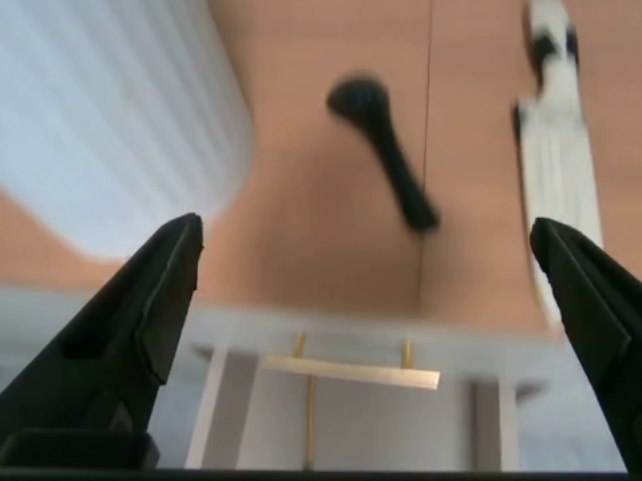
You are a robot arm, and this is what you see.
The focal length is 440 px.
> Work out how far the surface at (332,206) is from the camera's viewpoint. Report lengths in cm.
It's roughly 32 cm from the lens.
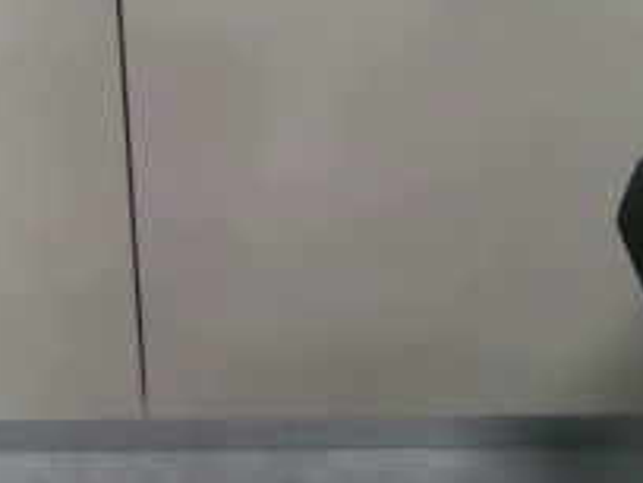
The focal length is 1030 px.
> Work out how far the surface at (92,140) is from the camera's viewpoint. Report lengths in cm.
It's roughly 58 cm from the lens.
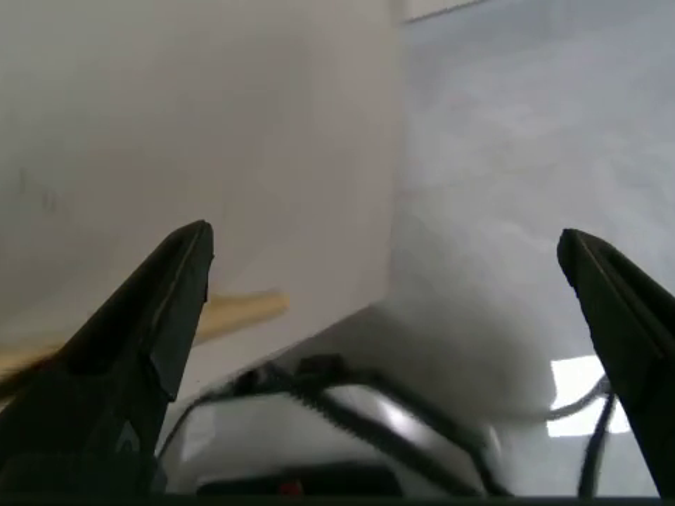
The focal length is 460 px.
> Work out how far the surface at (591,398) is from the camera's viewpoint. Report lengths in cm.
It's roughly 68 cm from the lens.
